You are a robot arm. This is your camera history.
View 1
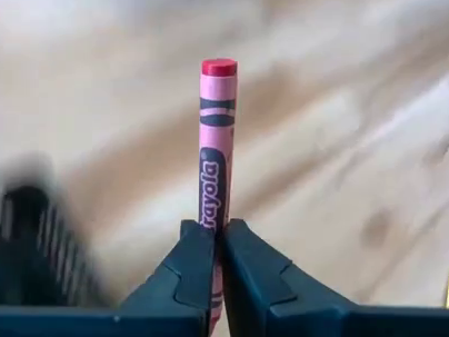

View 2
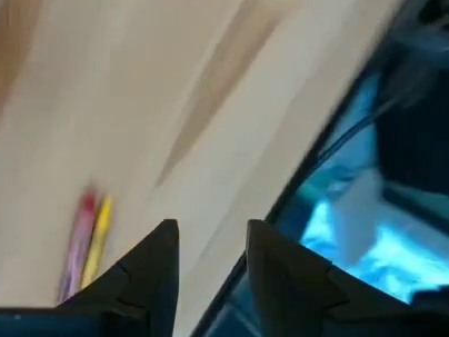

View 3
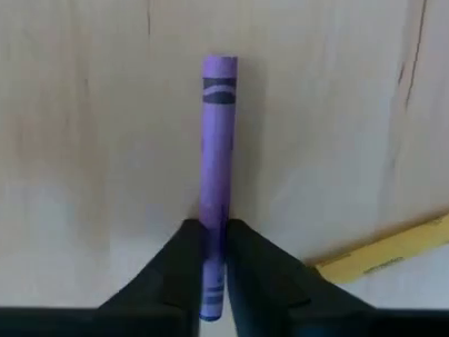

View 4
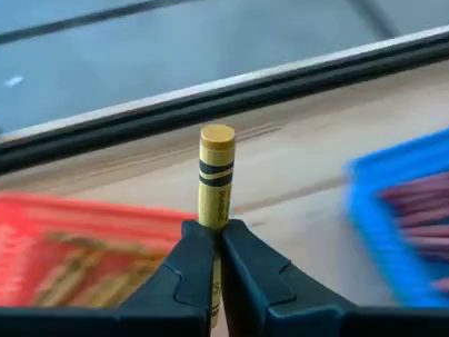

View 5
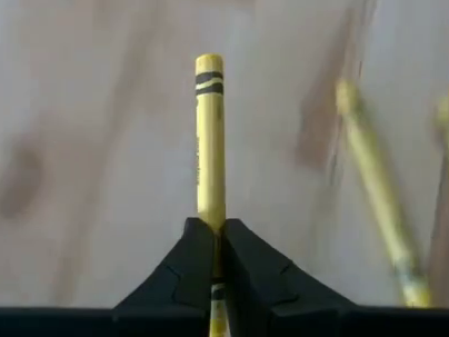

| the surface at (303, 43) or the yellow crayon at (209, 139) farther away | surface at (303, 43) |
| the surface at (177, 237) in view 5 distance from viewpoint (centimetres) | 13.0 |
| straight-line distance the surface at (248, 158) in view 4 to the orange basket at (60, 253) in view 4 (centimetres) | 17.3 |
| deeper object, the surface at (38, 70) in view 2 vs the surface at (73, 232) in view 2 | surface at (73, 232) in view 2 |
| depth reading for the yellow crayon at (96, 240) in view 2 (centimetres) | 18.1 |
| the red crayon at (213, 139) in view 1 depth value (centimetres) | 9.1 |
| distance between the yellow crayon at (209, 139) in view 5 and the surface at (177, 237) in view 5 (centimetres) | 4.5 |
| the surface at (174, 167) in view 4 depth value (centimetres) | 31.0 |
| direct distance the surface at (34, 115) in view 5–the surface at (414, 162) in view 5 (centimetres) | 15.0 |
